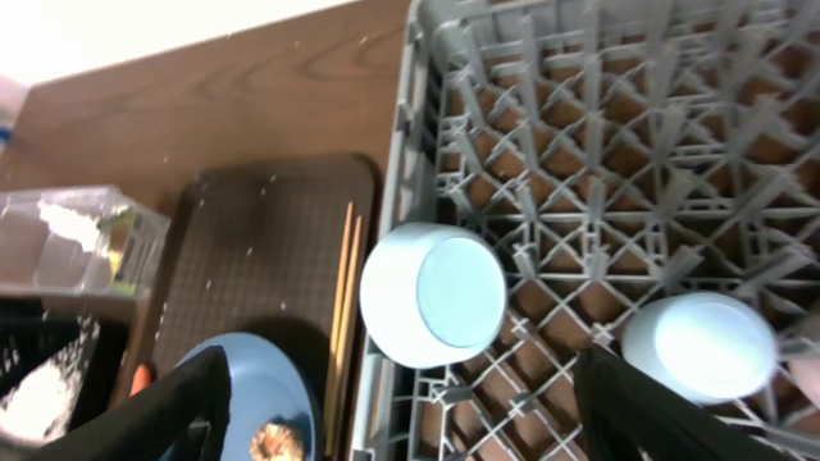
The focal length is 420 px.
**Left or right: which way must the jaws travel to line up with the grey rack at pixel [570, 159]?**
right

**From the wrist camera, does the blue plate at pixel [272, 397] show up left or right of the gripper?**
left

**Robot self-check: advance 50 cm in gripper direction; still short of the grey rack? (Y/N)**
N

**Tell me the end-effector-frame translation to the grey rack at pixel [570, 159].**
right: 15.4 cm, down: 3.3 cm and forward: 31.6 cm

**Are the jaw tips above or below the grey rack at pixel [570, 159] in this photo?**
below

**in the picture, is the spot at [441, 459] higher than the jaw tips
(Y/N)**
N

